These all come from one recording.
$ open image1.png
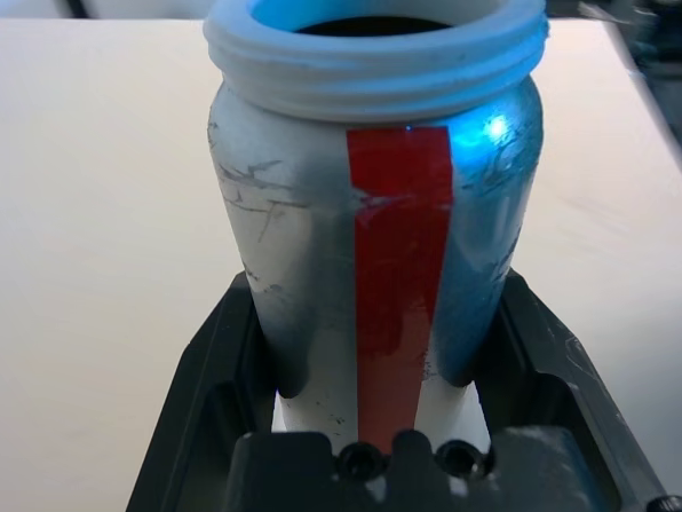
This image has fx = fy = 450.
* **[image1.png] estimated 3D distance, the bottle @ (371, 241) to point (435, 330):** 2.4 centimeters
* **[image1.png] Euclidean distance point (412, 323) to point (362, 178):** 2.9 centimeters
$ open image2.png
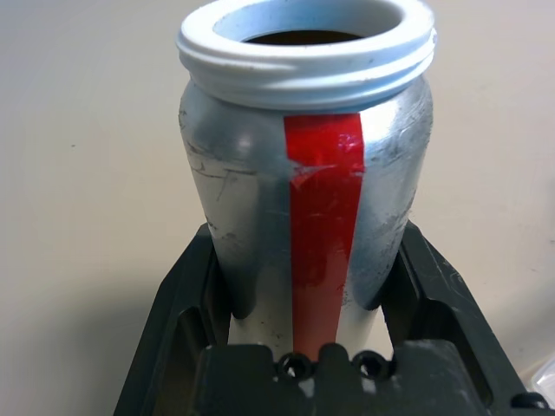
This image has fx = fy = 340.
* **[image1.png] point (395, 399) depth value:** 8.9 centimeters
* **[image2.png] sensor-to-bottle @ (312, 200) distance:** 6.2 centimeters
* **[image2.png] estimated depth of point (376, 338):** 15.3 centimeters
